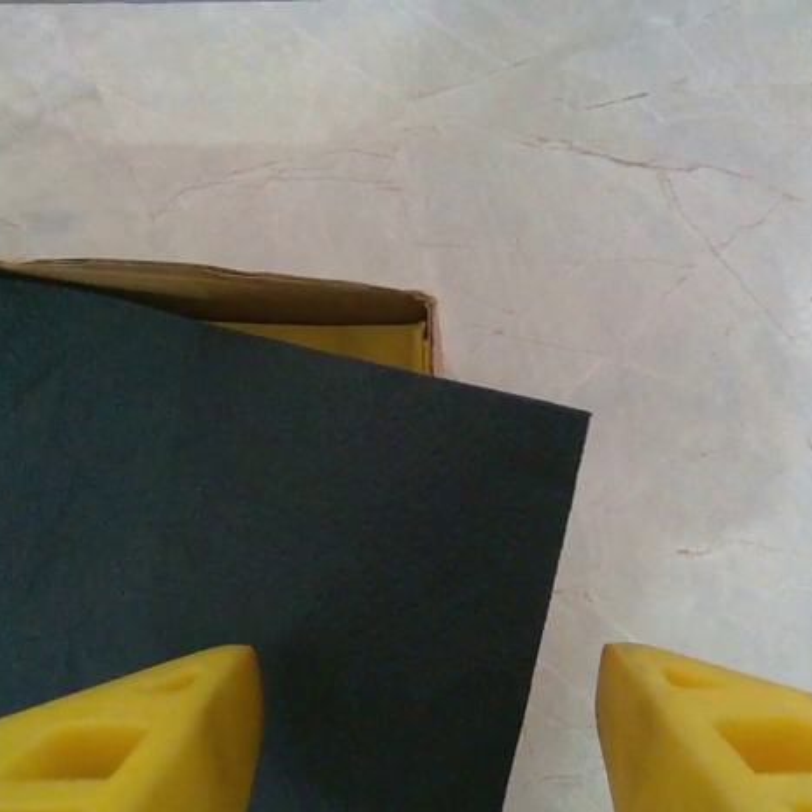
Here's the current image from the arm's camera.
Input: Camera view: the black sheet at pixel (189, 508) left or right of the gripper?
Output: left
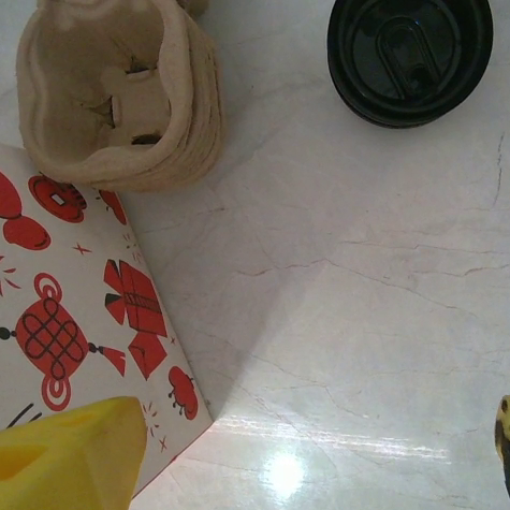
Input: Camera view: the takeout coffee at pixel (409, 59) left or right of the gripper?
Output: right
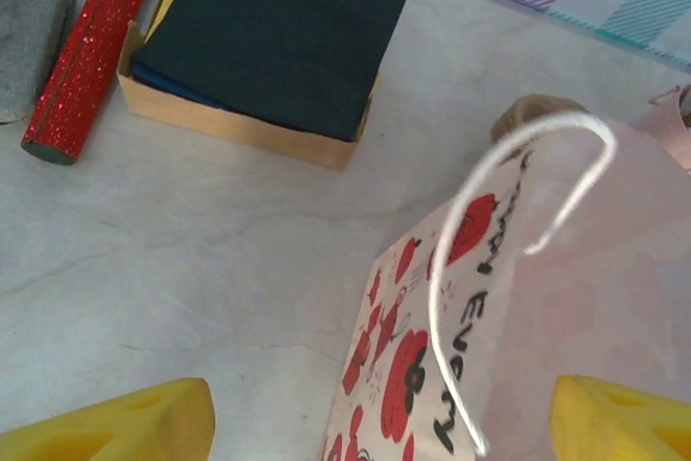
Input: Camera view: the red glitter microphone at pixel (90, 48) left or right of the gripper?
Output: left
